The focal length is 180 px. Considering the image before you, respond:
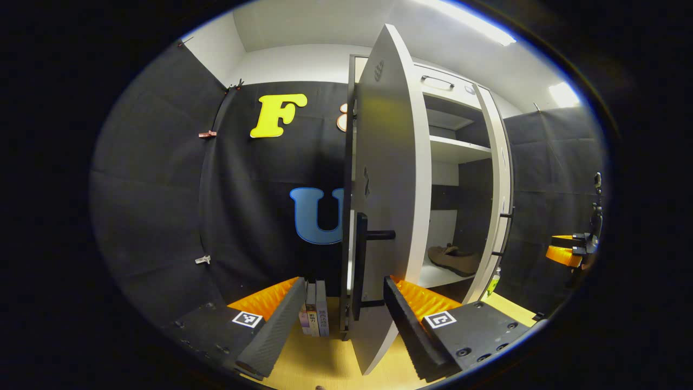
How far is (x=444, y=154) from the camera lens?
53.2cm

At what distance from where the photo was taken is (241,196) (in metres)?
0.782

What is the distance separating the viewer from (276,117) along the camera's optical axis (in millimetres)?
816

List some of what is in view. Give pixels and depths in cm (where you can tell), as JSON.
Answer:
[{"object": "shoe cabinet", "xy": [465, 146], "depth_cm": 41.1}, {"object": "wooden floor", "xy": [325, 360]}]

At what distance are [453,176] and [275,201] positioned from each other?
88.2cm

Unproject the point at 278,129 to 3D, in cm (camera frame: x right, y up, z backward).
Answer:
(-36.7, 42.6, -82.8)

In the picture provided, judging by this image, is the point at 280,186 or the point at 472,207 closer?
the point at 472,207

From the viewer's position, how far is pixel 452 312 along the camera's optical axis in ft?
0.205

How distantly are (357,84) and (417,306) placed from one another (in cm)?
54.8

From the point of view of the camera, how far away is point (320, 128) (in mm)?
891

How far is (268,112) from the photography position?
79.7cm

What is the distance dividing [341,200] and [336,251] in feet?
1.085

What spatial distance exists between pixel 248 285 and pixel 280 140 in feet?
3.143

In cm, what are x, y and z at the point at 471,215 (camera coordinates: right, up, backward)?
(51.2, -8.1, -56.4)

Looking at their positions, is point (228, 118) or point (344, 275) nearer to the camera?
point (344, 275)

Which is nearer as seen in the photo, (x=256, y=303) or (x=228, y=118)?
(x=256, y=303)

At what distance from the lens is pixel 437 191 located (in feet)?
2.164

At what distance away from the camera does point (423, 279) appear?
429mm
